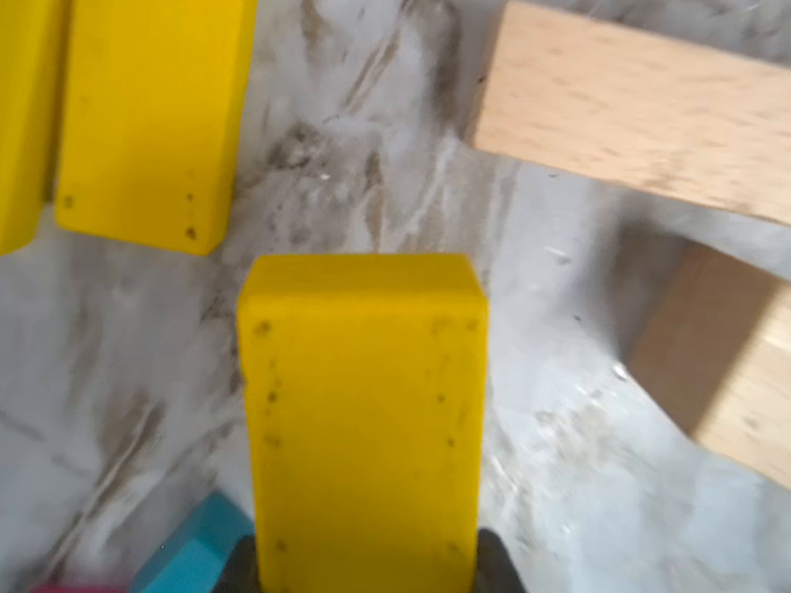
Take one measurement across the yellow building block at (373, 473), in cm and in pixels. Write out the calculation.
True size ~ 2.8 cm
Opposite edges: (253, 473), (479, 473)
Size in the image = 479 - 253 = 226 px
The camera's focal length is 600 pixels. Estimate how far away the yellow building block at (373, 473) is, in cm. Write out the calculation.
Depth = focal length * true size / size in the image = 600 * 2.8 / 226 = 7.4 cm
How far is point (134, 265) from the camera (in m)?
0.12
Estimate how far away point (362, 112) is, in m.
0.12
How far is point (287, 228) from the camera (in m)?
0.12
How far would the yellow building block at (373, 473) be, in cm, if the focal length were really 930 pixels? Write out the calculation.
Depth = focal length * true size / size in the image = 930 * 2.8 / 226 = 11.5 cm
